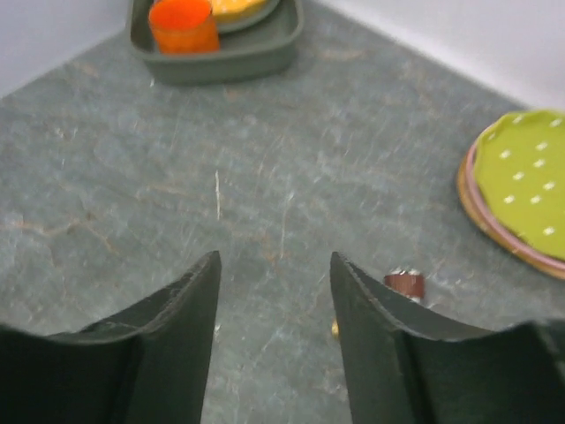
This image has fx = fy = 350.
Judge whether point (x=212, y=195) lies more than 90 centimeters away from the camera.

No.

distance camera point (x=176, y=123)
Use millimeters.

480 millimeters.

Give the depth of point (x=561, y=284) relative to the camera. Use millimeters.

357 millimeters.

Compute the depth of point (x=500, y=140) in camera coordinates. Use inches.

15.8 inches.

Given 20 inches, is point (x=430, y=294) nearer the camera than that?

Yes.

